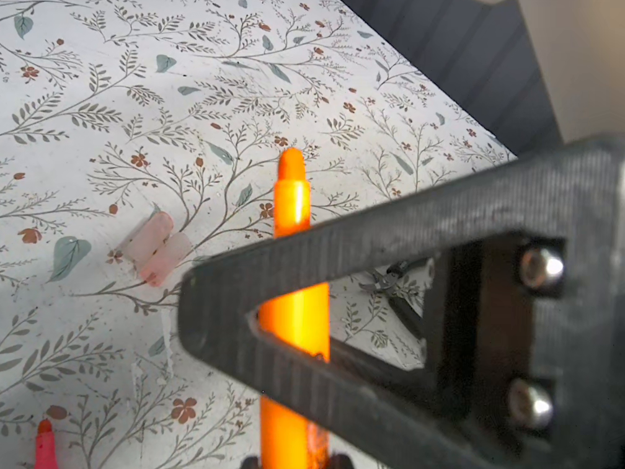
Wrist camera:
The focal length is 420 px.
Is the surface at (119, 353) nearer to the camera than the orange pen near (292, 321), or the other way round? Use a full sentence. In the depth comparison of the orange pen near (292, 321) and the surface at (119, 353), the closer one is the orange pen near (292, 321).
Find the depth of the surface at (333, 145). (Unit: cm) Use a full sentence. The camera is separated from the surface at (333, 145) by 43.5 centimeters.
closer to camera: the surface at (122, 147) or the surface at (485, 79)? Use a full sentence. Weighing the surface at (122, 147) against the surface at (485, 79) for camera distance, the nearer is the surface at (122, 147).
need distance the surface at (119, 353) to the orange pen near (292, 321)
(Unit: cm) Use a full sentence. A straight line from the surface at (119, 353) to the orange pen near (292, 321) would be 18.9 centimeters long.
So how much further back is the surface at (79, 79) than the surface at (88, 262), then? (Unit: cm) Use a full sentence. The camera's distance to the surface at (79, 79) is greater than its distance to the surface at (88, 262) by 8.7 centimeters.
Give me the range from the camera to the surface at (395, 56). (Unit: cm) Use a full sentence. Looking through the camera, the surface at (395, 56) is about 63.7 centimeters away.
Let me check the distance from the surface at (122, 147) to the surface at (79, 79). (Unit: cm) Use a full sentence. The segment joining the surface at (122, 147) and the surface at (79, 79) has a length of 7.8 centimeters.
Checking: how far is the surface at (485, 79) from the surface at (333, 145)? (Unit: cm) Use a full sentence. The actual distance between the surface at (485, 79) and the surface at (333, 145) is close to 34.2 centimeters.
